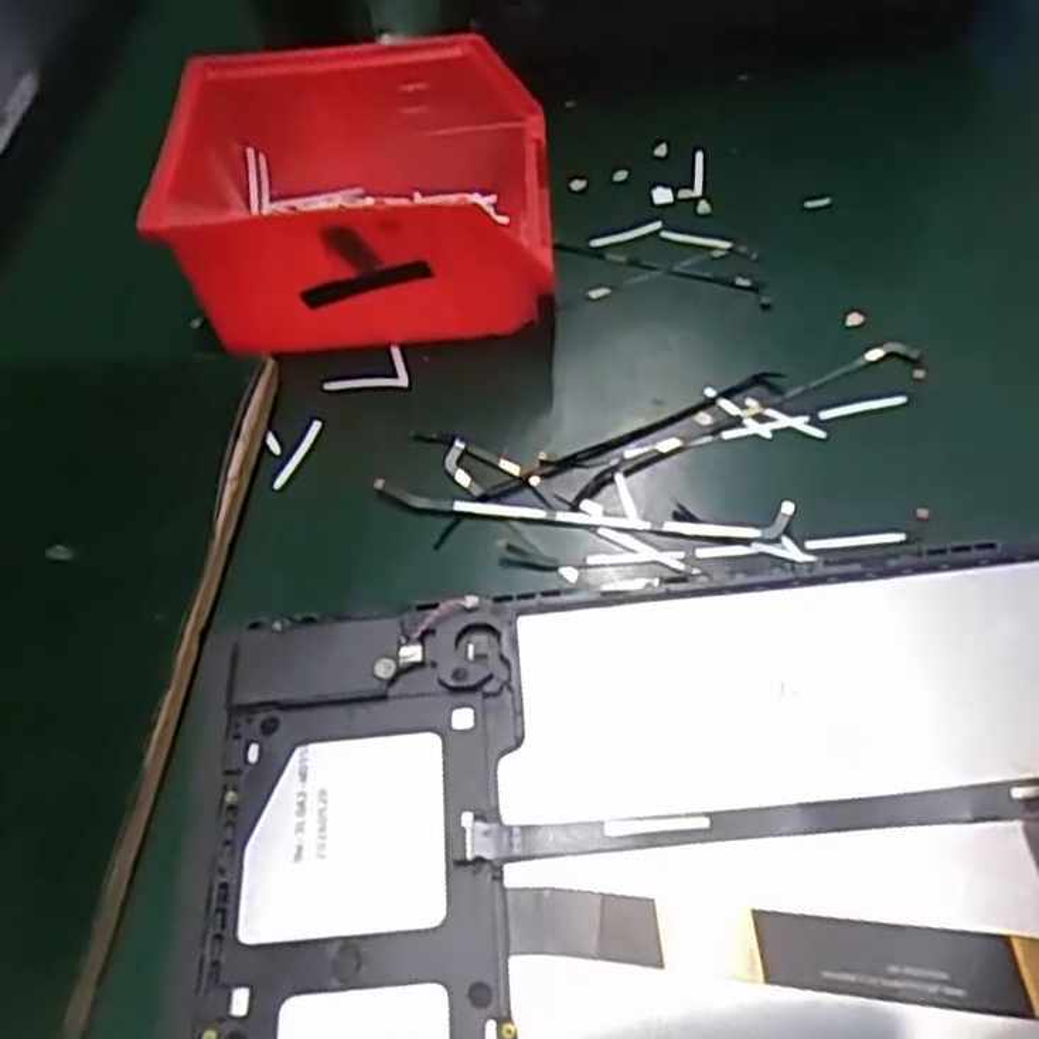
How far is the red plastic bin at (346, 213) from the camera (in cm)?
39.8
